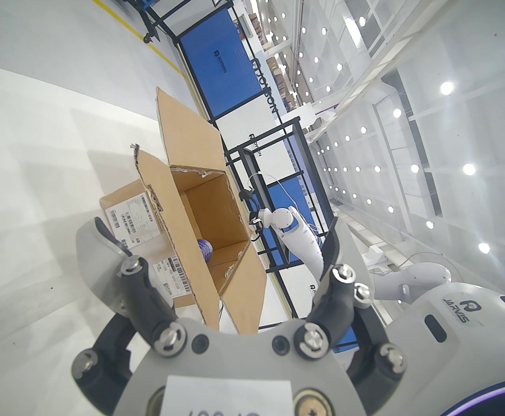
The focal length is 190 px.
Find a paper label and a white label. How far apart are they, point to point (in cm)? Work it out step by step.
Paper label: at (169, 270), depth ≈ 31.4 cm
White label: at (132, 220), depth ≈ 31.7 cm
Difference across the image ≈ 10.6 cm
Depth difference = 31.7 - 31.4 = 0.3 cm
Distance = √(difference across the image² + depth difference²) = √(10.6² + 0.3²) = 10.6 cm
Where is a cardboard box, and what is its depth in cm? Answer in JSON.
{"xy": [193, 201], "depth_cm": 62.0}
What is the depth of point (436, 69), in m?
3.06
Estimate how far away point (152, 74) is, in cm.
205.4
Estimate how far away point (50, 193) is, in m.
0.27
